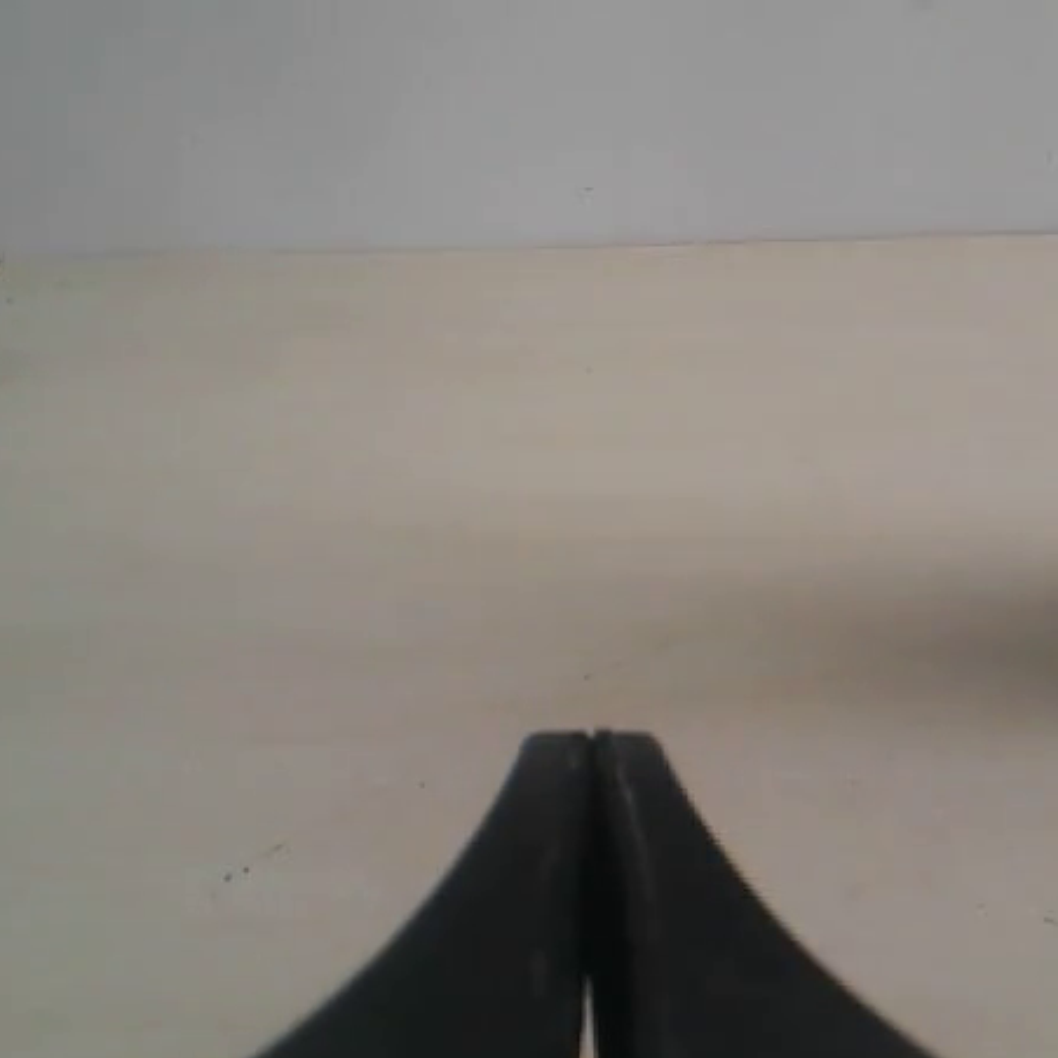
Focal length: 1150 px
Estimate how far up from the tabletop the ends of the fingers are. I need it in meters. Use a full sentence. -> The tool tip's height over the tabletop is 0.166 m.
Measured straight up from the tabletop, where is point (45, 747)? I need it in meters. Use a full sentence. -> Measured up from the tabletop, point (45, 747) is at 0.000 m.
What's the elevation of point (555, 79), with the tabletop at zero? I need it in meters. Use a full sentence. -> Measured up from the tabletop, point (555, 79) is at 0.093 m.
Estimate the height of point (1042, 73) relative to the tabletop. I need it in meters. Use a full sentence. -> Point (1042, 73) is 0.088 m above the tabletop.
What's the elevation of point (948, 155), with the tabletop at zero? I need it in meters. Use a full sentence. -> Point (948, 155) is 0.047 m above the tabletop.
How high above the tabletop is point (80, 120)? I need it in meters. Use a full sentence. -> Relative to the tabletop, the height of point (80, 120) is 0.076 m.
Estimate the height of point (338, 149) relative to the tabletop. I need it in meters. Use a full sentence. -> Point (338, 149) is 0.059 m above the tabletop.
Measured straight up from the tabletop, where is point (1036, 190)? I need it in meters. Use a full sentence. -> Measured up from the tabletop, point (1036, 190) is at 0.027 m.
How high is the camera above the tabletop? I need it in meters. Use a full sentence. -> The lens's height over the tabletop is 0.262 m.
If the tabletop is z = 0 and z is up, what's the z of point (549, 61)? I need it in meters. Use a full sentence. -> Point (549, 61) is 0.101 m above the tabletop.
